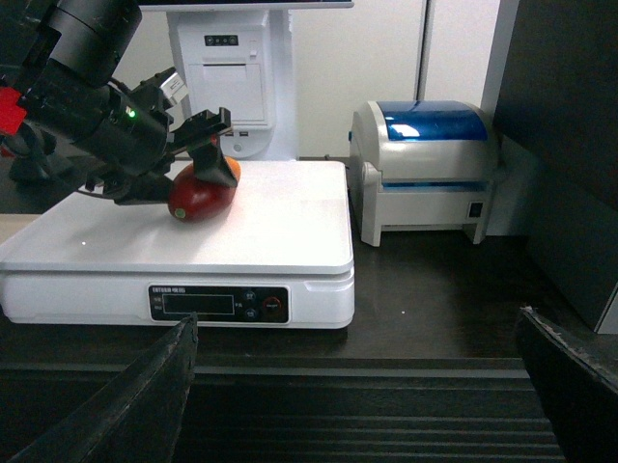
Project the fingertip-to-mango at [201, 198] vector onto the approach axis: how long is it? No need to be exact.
253 millimetres

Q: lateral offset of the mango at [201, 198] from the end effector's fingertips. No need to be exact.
Left 118 millimetres

